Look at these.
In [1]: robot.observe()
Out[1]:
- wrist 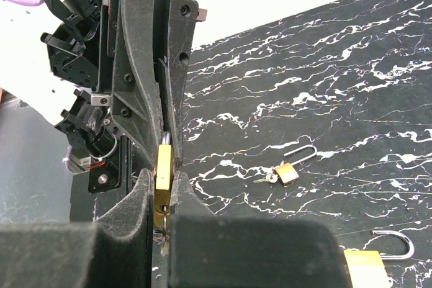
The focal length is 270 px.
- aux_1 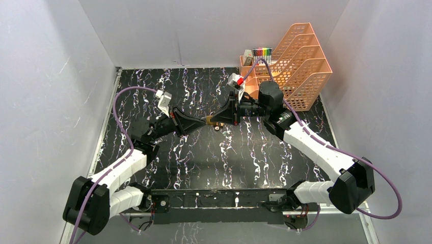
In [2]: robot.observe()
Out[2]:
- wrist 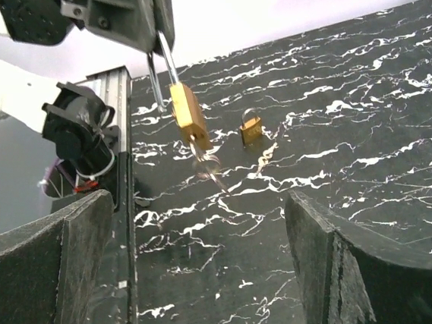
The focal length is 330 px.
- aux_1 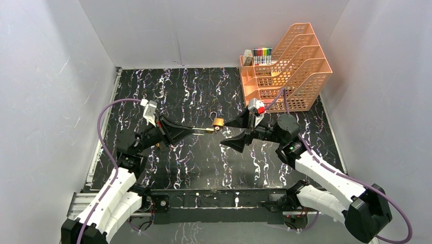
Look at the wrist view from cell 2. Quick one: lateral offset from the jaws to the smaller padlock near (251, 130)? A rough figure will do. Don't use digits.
right by seventy-one millimetres
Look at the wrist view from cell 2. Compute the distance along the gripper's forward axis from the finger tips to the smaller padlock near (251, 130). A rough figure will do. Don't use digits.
two hundred eighty-two millimetres
